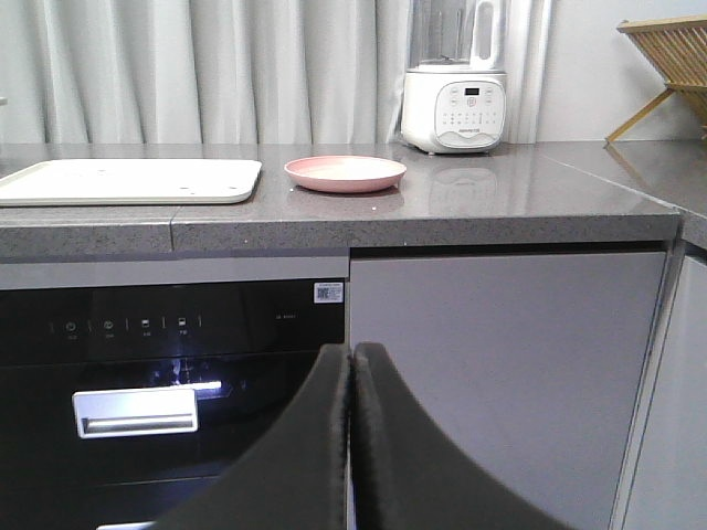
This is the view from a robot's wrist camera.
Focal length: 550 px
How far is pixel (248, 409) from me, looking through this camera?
About 82.1cm
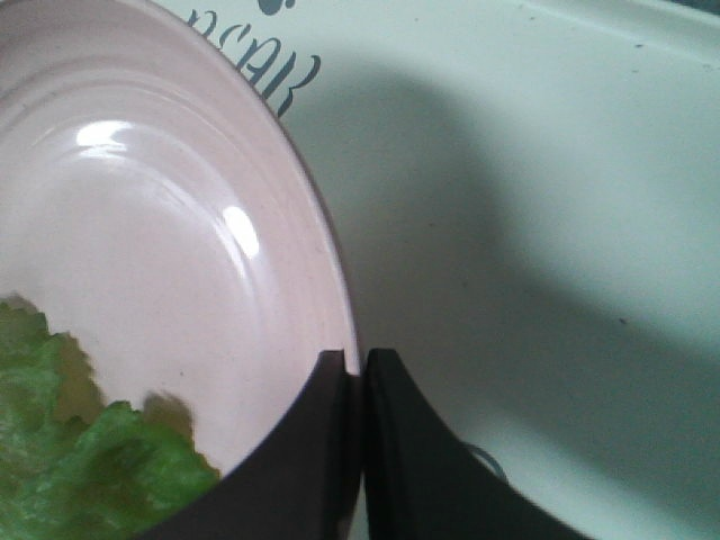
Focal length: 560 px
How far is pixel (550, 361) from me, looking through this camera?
About 19.3cm
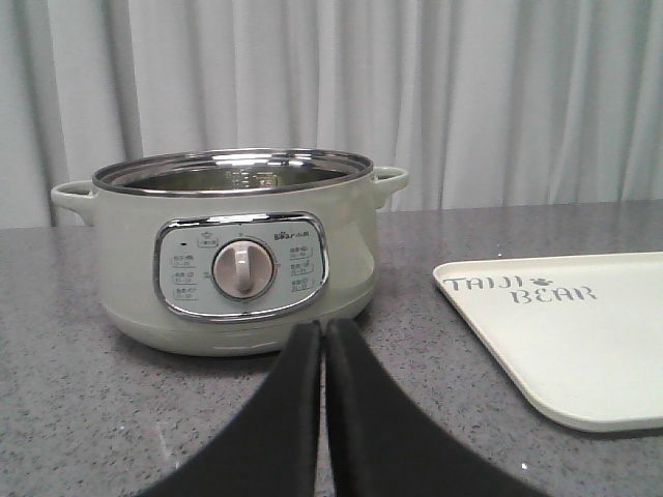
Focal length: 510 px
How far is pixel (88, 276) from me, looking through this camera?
About 57.9cm
